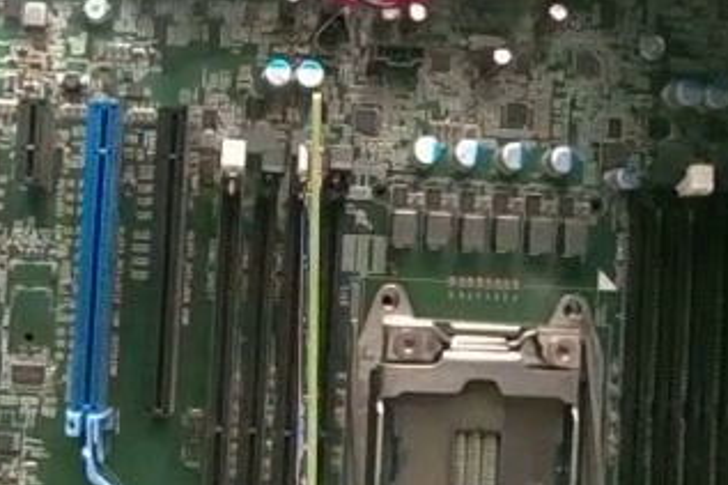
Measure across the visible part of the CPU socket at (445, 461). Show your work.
Real span ≈ 6.5 cm
Edge pixels: (363, 464), (583, 457)
Apparent span = √((583 − 363)² + (464 − 457)²) = 220 px
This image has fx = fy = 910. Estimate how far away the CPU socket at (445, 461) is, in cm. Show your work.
Distance from the camera = focal length × real span / apparent span = 910 × 6.5 / 220 = 26.9 cm
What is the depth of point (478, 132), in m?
0.28
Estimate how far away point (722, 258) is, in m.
0.28
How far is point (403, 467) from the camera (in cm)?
27.0
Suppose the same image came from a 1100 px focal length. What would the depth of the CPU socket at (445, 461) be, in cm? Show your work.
Distance from the camera = focal length × real span / apparent span = 1100 × 6.5 / 220 = 32.5 cm
